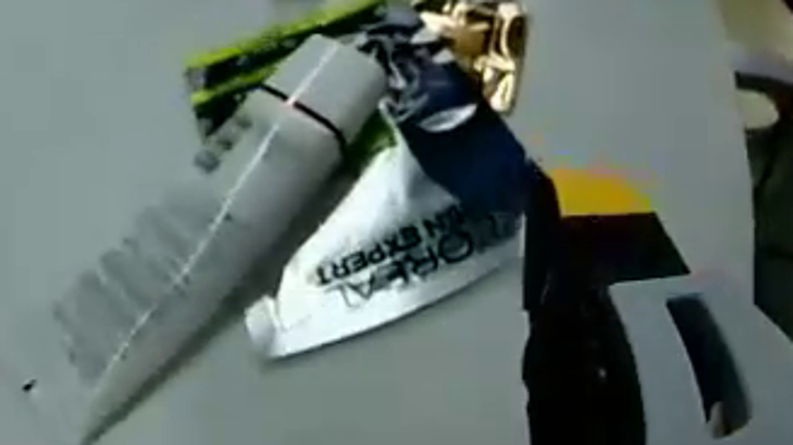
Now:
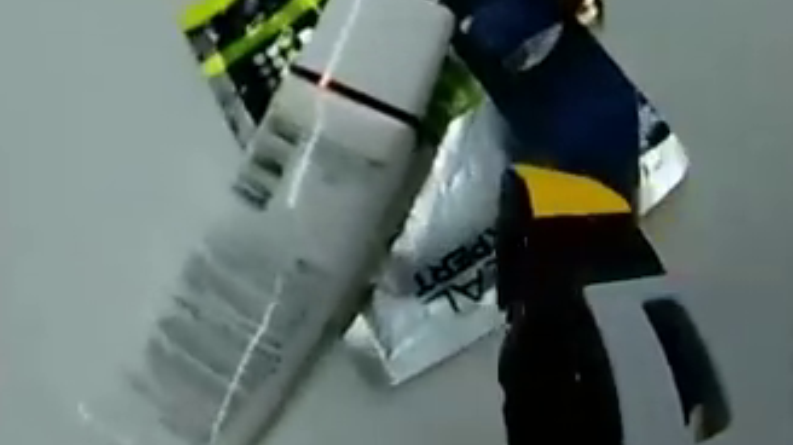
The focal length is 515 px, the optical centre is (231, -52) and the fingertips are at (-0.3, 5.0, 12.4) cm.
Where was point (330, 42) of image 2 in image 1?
[301, 75]
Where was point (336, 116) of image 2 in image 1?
[290, 122]
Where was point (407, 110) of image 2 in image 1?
[341, 132]
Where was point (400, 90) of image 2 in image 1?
[341, 116]
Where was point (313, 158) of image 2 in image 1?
[262, 144]
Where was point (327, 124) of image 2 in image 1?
[282, 126]
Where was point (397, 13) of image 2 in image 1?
[354, 65]
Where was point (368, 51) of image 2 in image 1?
[327, 86]
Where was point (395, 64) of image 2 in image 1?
[343, 97]
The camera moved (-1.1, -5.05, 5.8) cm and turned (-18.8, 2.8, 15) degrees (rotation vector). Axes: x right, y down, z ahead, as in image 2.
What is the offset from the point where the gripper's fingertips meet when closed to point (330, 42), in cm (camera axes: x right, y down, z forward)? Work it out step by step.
Same point in image 1: (301, 75)
Lens distortion: small
Corrected for the turn = (301, 75) rotated by (18.8, -2.8, -15) degrees = (282, -113)
Shift in y = -113 - 42 = -155 px
Pixels from centre = -113 - (-52) = -61 px
Depth = (focal length * move down - pixels from centre * move ahead) / shift = (515 * (-5.05) - (-61) * 5.8) / (-155) = (-2600.75 - (-353.8)) / (-155) = -2246.95 / (-155) = 14.5 cm
Right of the camera = (x - centre x) * depth / focal length = (330 - 231) * 14.5 / 515 = 2.8 cm
Down from the camera = (y - centre y) * depth / focal length = (42 - (-52)) * 14.5 / 515 = 2.6 cm
Offset = (right, down, depth) - fingertips = (2.8, 2.6, 14.5) - (-0.3, 5.0, 12.4) = (3.1, -2.4, 2.1) cm
Between the fingers? no
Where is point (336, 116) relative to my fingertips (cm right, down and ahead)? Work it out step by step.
Same point in image 1: (290, 122)
Lens distortion: small
Corrected for the turn = (290, 122) rotated by (18.8, -2.8, -15) degrees = (282, -68)
Shift in y = -68 - 116 = -184 px
Pixels from centre = -68 - (-52) = -16 px
Depth = (focal length * move down - pixels from centre * move ahead) / shift = (515 * (-5.05) - (-16) * 5.8) / (-184) = (-2600.75 - (-92.8)) / (-184) = -2507.95 / (-184) = 13.6 cm
Right of the camera ~ 2.9 cm
Down from the camera ~ 4.7 cm
Offset = (right, down, depth) - fingertips = (2.9, 4.7, 13.6) - (-0.3, 5.0, 12.4) = (3.2, -0.3, 1.2) cm
Between the fingers? maybe
